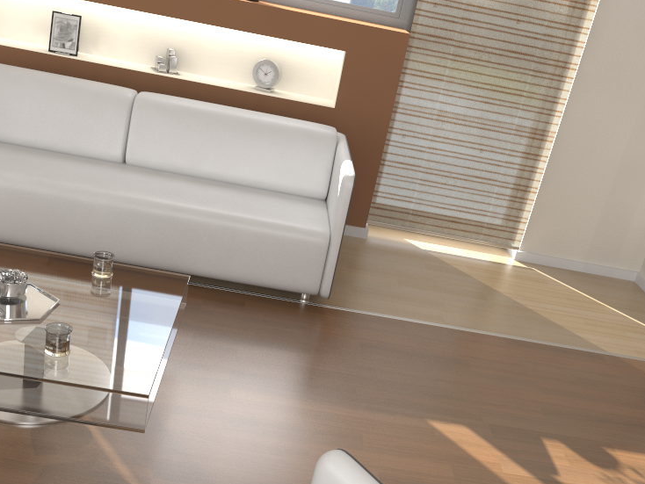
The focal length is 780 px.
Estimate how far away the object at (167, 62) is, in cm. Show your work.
Endpoints: (171, 47), (171, 74)
Actual size ≈ 15.2 cm
Size in the image = 74 - 47 = 27 px
Depth = focal length * actual size / size in the image = 780 * 15.2 / 27 = 439.1 cm
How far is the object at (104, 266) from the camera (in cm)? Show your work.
Endpoints: (103, 251), (103, 278)
Actual size ≈ 10.0 cm
Size in the image = 278 - 251 = 27 px
Depth = focal length * actual size / size in the image = 780 * 10.0 / 27 = 288.9 cm
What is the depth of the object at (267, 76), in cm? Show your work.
Endpoints: (265, 59), (265, 89)
Actual size ≈ 17.9 cm
Size in the image = 89 - 59 = 30 px
Depth = focal length * actual size / size in the image = 780 * 17.9 / 30 = 465.4 cm
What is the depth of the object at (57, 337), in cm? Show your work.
Endpoints: (58, 322), (58, 356)
Actual size ≈ 10.1 cm
Size in the image = 356 - 322 = 34 px
Depth = focal length * actual size / size in the image = 780 * 10.1 / 34 = 231.7 cm
